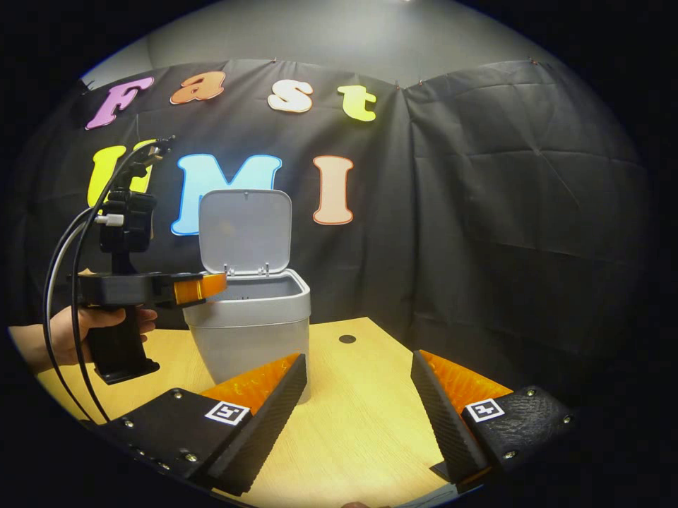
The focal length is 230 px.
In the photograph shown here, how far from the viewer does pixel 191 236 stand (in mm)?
591

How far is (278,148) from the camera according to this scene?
2.231ft

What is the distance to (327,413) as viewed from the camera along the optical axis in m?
0.333

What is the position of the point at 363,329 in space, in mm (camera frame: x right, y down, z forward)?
(79, 291, 717)

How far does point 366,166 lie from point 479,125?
0.519m

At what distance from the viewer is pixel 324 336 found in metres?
0.661

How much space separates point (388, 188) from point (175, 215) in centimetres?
79.9

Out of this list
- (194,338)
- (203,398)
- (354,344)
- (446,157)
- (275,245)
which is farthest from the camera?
(446,157)

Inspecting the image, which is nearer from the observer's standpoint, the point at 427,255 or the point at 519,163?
the point at 519,163

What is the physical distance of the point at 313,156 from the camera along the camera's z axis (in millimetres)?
740

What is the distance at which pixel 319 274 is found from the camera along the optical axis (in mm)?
807

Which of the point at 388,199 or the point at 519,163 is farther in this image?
the point at 388,199

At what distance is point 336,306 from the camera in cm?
85.5

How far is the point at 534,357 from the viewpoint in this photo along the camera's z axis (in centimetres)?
47.6

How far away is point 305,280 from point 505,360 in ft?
2.730

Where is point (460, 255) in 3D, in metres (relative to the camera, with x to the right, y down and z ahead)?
(0.454, 0.005, 0.754)

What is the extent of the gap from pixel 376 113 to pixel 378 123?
0.059 meters

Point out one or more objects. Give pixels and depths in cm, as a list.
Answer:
- wooden tabletop (351,417): 32.1 cm
